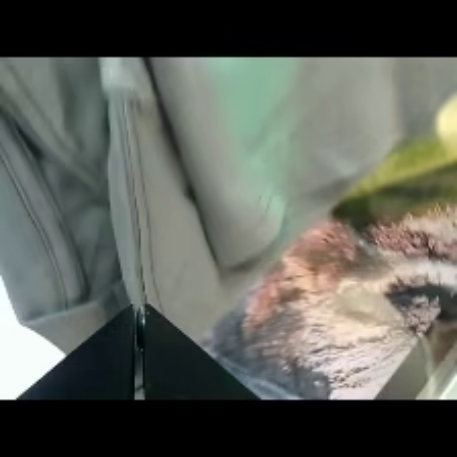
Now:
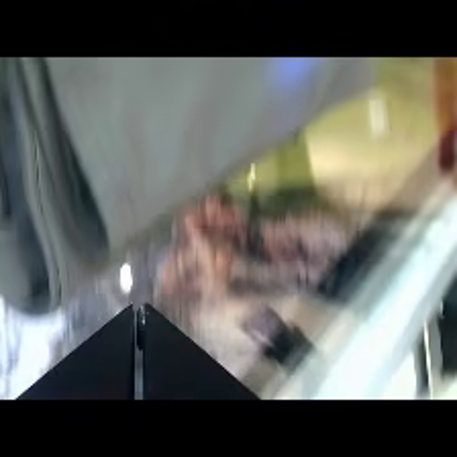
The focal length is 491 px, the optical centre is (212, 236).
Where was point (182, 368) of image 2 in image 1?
on the gripper
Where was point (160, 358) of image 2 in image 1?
on the gripper
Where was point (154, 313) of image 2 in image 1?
on the gripper
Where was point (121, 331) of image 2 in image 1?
on the gripper
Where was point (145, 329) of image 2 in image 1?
on the gripper
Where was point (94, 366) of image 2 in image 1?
on the gripper
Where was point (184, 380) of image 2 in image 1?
on the gripper
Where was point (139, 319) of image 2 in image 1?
on the gripper
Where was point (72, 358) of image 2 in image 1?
on the gripper
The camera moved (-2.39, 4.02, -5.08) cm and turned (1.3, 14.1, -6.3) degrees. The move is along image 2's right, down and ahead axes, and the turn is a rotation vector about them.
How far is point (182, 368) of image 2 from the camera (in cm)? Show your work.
Match in image 1: it moves with the camera, so can't triangulate
Depth by eye ≈ 11.3 cm
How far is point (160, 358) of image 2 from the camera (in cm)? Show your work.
Match in image 1: it moves with the camera, so can't triangulate
Depth by eye ≈ 11.9 cm
